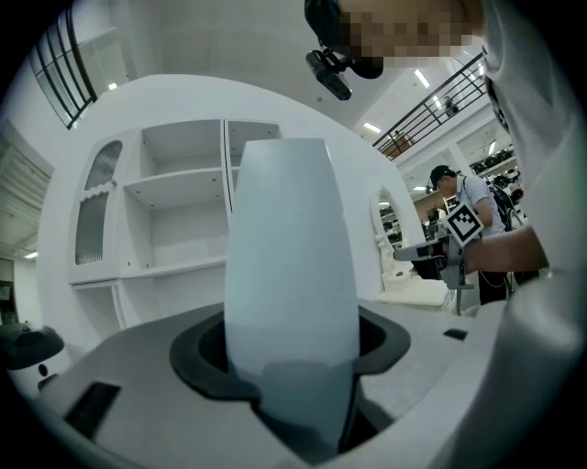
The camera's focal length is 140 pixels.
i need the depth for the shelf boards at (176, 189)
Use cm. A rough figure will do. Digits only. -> 44
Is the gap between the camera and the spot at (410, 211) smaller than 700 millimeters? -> No
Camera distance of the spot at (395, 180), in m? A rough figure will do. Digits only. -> 1.52
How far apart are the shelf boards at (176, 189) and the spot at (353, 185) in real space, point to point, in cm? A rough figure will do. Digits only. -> 119
